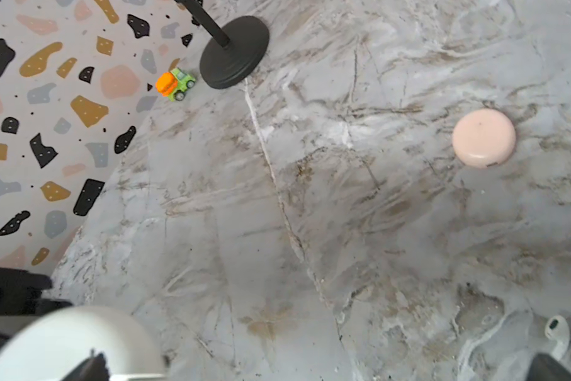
is a 2.1 centimetres opening between the fingers too small for the pink case at x=482, y=136?

yep

in the photo, does the loose earbud at x=558, y=331 have to go down or up to get to the pink case at x=482, y=136?

up

In this wrist photo, which way must the pink case at x=482, y=136 be shifted sideways to sit at the horizontal centre?

left

